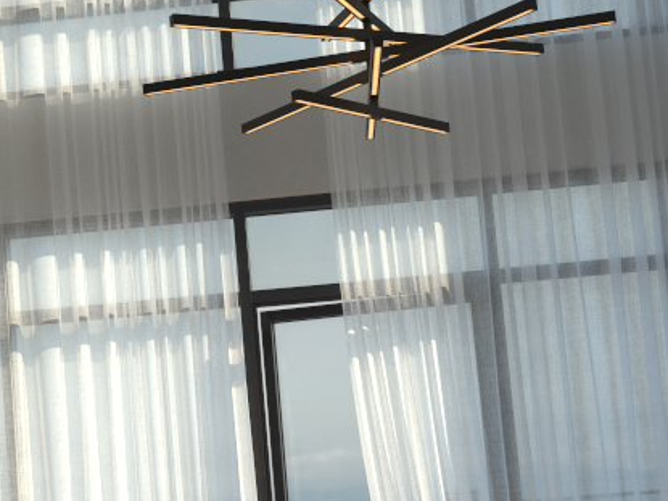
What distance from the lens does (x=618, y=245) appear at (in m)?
6.71

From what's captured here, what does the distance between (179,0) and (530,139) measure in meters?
1.83

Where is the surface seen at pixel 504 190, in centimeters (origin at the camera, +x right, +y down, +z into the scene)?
(79, -27, 683)

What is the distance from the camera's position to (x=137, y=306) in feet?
21.9

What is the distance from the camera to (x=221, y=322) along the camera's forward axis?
676 cm

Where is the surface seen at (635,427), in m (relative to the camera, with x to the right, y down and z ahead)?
(1.36, 0.80, 6.56)

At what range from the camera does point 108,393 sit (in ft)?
21.5

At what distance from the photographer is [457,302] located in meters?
6.60

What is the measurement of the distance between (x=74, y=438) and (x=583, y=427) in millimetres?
2335

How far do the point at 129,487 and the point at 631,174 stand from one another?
2716 millimetres

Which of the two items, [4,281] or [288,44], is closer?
[4,281]

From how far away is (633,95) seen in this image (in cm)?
688

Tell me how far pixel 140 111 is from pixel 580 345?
2.32m

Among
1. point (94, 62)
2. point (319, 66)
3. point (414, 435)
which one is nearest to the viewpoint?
point (319, 66)

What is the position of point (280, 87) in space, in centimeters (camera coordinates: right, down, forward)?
(-26, -78, 699)

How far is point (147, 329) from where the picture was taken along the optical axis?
22.1 ft

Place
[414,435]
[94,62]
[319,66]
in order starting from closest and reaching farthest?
[319,66], [414,435], [94,62]

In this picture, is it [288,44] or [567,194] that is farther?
[288,44]

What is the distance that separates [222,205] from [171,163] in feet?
1.19

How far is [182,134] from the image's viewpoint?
678 centimetres

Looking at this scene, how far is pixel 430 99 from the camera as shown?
6.87 m

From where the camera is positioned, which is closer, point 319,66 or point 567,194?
point 319,66

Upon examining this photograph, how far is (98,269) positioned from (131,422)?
736 millimetres
